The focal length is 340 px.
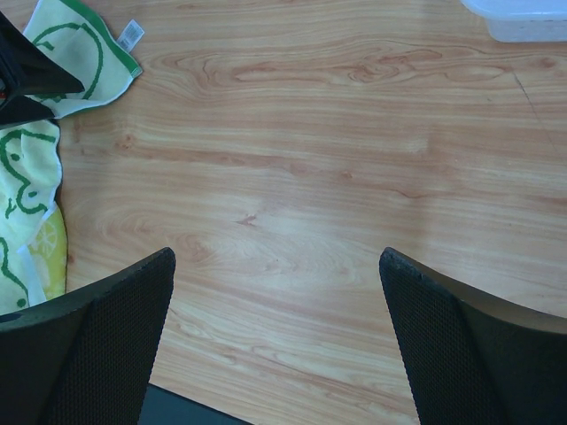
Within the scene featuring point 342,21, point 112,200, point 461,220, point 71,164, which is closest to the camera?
point 461,220

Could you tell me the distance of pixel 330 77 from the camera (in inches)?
13.25

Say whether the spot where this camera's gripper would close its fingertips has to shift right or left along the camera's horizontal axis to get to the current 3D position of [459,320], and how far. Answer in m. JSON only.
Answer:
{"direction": "right", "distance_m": 0.046}

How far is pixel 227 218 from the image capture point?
0.367 m

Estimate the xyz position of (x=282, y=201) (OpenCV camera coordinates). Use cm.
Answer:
(0.3, -1.0, 34.6)

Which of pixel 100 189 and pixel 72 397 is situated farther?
pixel 100 189

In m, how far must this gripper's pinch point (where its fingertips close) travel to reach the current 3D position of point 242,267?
0.215

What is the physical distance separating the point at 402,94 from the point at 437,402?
276mm

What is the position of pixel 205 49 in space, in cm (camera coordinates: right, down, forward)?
(-8.5, -18.5, 39.0)

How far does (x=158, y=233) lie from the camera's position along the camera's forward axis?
1.306 feet

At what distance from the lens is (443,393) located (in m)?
0.094

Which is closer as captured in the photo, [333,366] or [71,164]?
[333,366]

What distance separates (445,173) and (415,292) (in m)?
0.214

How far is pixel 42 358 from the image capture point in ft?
0.223

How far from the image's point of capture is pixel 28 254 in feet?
1.497

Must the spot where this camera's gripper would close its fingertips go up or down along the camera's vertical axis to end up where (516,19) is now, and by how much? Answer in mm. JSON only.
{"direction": "up", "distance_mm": 131}

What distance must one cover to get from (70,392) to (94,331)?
14mm

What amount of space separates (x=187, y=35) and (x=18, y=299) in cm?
41.8

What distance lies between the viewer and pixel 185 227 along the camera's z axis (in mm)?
385

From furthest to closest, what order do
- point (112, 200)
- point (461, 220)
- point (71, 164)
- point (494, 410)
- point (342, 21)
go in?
1. point (71, 164)
2. point (112, 200)
3. point (342, 21)
4. point (461, 220)
5. point (494, 410)

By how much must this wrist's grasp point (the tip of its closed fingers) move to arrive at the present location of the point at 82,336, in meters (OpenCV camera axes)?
(-0.046, 0.010, -0.068)

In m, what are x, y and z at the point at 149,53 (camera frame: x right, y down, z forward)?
(-0.160, -0.194, 0.419)

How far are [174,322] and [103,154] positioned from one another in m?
0.231

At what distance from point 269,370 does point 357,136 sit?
0.244 metres

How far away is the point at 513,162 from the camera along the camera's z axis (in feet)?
0.911

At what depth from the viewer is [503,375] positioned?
0.226 ft
